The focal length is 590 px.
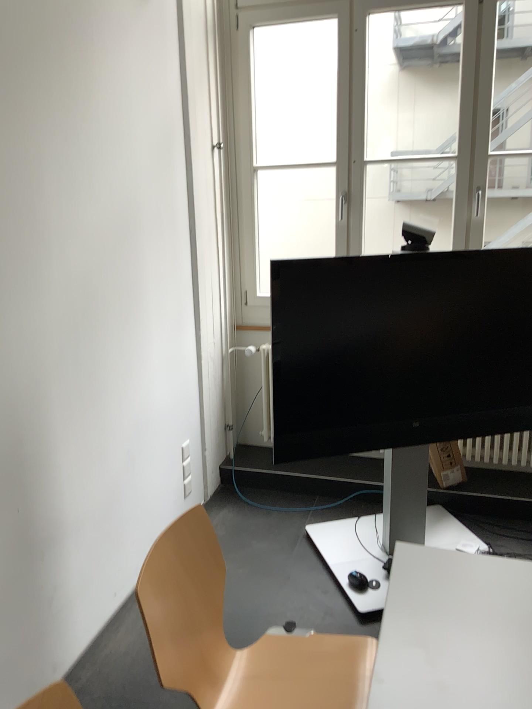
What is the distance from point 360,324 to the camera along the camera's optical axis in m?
2.40

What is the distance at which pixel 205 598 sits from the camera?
4.97ft

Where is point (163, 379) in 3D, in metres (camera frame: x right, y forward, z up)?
(-0.47, 2.74, -0.15)

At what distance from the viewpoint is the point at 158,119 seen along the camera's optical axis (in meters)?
2.55

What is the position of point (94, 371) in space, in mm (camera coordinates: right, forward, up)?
(-632, 2184, -90)

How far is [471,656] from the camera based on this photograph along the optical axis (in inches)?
45.3

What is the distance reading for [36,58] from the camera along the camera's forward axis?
1.78 metres

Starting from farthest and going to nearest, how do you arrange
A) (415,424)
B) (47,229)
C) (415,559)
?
(415,424) > (47,229) > (415,559)

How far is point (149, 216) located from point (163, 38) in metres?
0.77

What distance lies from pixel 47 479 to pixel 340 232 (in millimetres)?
2076

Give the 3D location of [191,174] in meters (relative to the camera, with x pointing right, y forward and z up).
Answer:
(-0.36, 2.92, 0.85)

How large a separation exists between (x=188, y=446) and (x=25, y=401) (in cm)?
127

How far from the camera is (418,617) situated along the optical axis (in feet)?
4.13

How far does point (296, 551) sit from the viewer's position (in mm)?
2773

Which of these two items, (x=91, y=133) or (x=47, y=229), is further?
(x=91, y=133)

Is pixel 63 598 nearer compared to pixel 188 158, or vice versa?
pixel 63 598

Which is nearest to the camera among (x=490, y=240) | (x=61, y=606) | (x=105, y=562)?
(x=61, y=606)

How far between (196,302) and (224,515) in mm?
1123

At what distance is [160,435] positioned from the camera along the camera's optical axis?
9.00 ft

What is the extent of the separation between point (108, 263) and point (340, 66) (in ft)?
5.60

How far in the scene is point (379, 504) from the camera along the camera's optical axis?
3.12 metres

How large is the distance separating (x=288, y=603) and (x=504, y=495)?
1325mm

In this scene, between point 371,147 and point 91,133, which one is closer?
point 91,133
